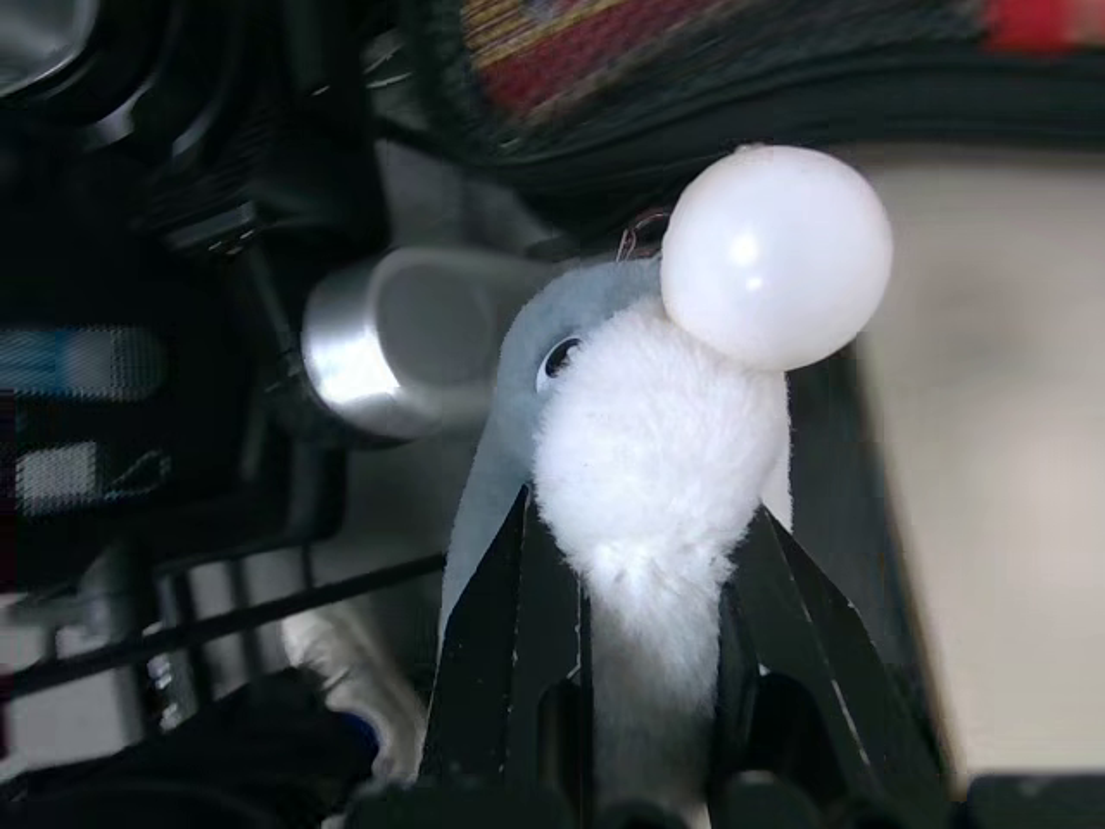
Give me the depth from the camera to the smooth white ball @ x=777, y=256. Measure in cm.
Somewhere near 6.2 cm.

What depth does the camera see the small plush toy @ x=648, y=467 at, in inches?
About 2.6 in.

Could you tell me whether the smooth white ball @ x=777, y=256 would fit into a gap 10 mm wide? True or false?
False.

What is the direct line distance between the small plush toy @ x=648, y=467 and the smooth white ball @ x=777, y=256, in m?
Best guess: 0.023 m.

